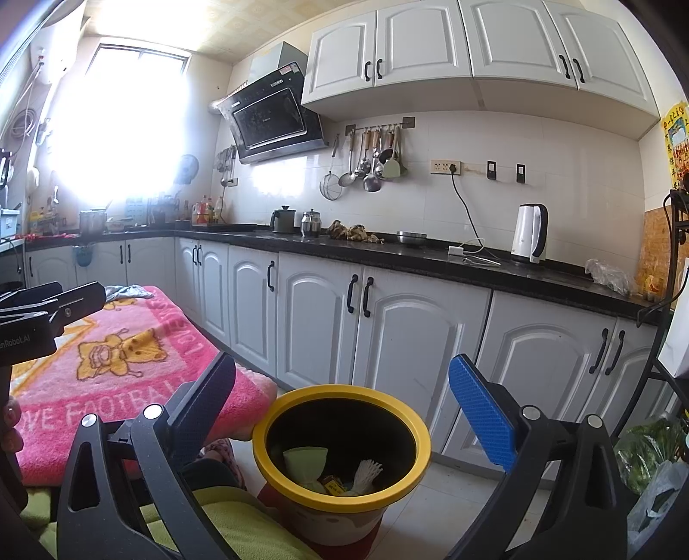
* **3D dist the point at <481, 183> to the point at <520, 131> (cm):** 35.8
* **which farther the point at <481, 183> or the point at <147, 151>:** point at <147, 151>
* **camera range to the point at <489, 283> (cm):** 58.9
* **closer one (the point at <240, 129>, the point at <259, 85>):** point at <259, 85>
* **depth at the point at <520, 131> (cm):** 87.5
